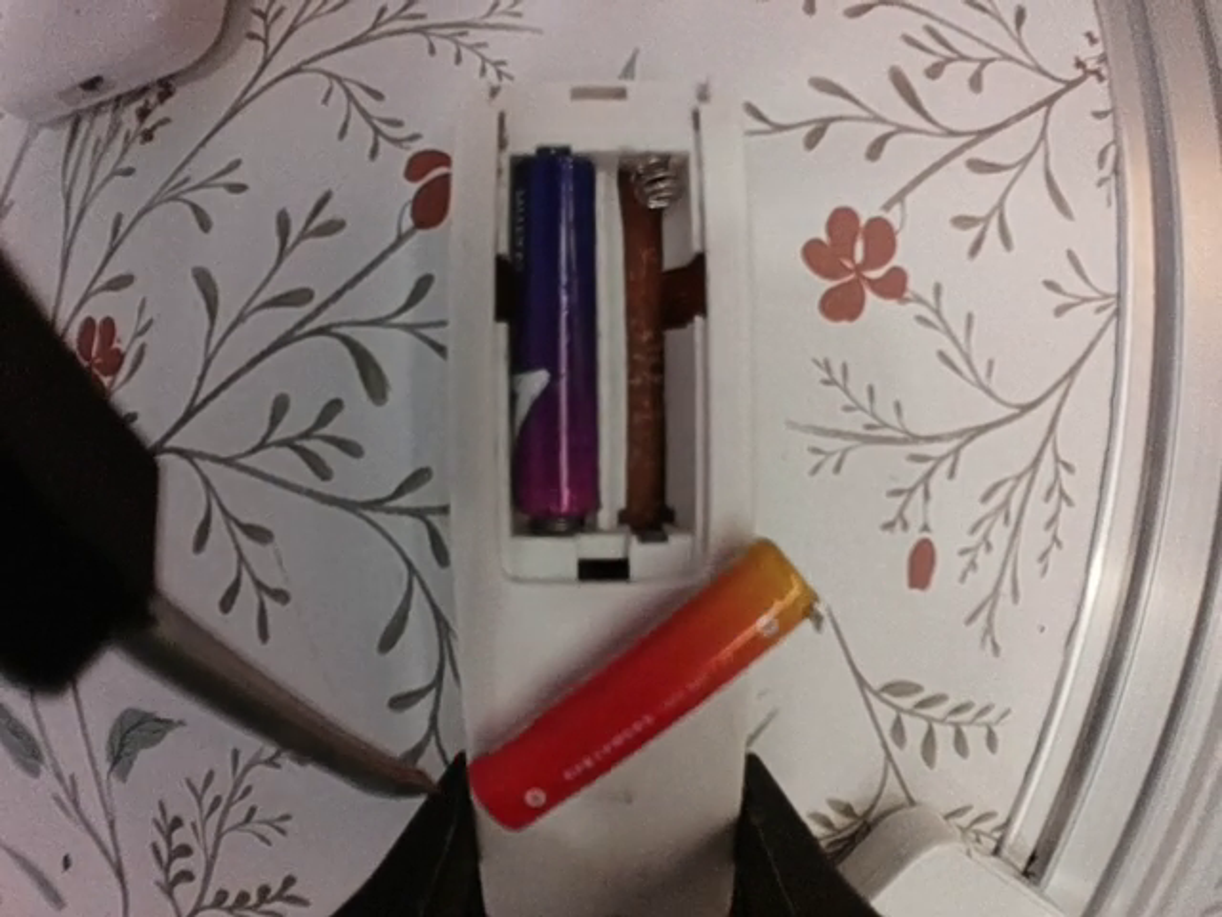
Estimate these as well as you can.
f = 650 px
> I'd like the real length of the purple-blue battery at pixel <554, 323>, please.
approx. 4.6 centimetres
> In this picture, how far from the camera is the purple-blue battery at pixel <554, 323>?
approx. 7.3 centimetres
